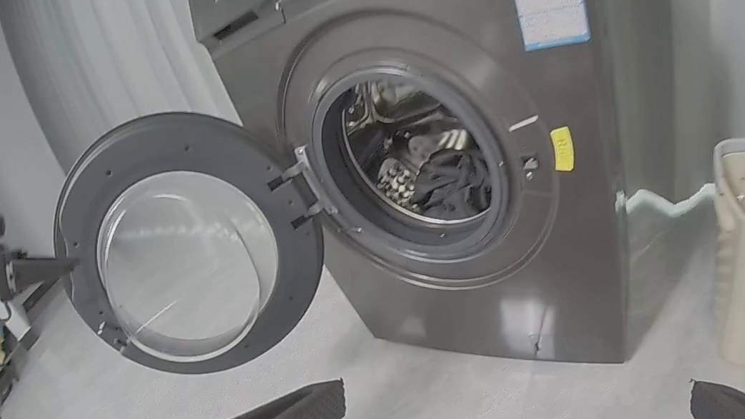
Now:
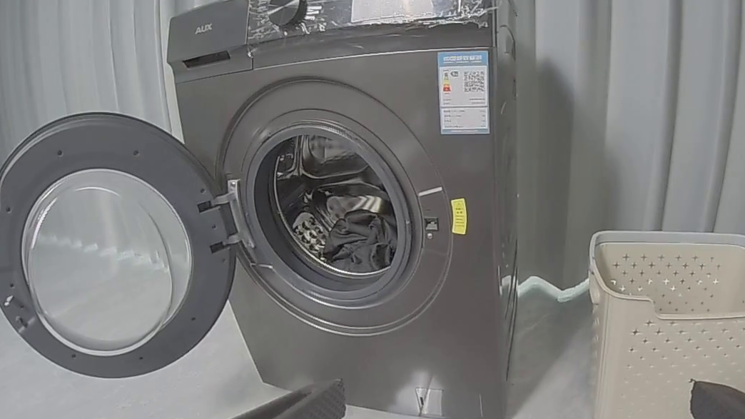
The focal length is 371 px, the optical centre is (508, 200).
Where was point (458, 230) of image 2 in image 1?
[563, 167]
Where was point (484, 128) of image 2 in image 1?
[581, 33]
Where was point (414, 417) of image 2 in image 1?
[530, 361]
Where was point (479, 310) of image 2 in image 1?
[596, 252]
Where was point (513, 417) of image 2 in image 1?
[634, 354]
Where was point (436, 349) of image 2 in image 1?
[548, 290]
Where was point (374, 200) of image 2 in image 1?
[459, 135]
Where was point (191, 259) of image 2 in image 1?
[274, 240]
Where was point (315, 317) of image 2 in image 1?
[416, 274]
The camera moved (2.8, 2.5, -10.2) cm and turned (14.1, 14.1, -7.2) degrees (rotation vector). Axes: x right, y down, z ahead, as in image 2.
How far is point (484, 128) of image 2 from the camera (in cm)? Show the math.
Same point in image 1: (581, 33)
Lens distortion: too large to triangulate
Depth by eye ≈ 49.6 cm
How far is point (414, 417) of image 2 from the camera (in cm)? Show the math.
Same point in image 1: (530, 361)
Lens distortion: too large to triangulate
Depth by eye ≈ 72.9 cm
